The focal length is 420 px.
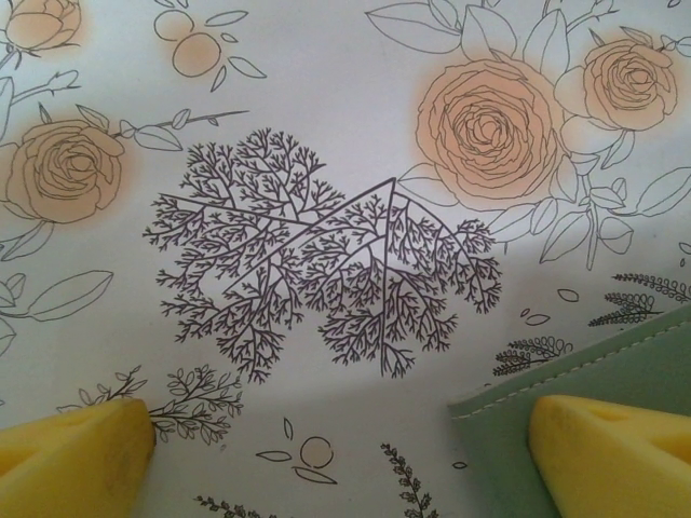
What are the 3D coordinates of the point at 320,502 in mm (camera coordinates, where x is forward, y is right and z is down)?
(95, -7, 55)

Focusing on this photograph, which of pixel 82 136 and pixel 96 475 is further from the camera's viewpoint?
pixel 82 136

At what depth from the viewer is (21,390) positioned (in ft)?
0.31

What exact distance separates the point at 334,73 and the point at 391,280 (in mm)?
55

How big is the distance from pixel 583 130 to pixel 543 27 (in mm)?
30

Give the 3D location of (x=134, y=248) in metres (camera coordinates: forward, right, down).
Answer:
(0.100, -0.051, -0.003)

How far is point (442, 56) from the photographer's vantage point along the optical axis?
4.34 inches

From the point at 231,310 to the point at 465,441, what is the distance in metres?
0.06

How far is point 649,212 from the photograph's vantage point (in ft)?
0.35

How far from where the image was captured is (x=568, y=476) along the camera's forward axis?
7.9 centimetres

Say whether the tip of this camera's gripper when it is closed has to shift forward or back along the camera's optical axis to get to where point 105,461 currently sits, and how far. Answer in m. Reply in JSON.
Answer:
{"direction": "back", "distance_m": 0.017}

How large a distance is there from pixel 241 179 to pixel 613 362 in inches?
3.72

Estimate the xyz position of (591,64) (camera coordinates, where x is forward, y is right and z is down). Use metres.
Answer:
(0.112, 0.065, -0.053)

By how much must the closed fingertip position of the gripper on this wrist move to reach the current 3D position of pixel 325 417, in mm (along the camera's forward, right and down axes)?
(4, -7, 2)

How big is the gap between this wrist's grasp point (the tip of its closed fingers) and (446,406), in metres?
0.02

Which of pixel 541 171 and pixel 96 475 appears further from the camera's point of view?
pixel 541 171

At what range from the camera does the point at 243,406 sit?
97 mm

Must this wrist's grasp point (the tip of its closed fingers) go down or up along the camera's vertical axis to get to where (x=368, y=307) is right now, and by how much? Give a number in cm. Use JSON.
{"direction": "up", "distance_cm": 2.3}

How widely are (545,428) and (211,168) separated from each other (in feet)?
0.31

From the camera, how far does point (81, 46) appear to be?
0.10 m

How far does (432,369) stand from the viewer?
100mm

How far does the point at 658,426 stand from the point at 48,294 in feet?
0.42

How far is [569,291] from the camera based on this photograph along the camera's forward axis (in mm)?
104

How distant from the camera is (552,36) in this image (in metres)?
0.11
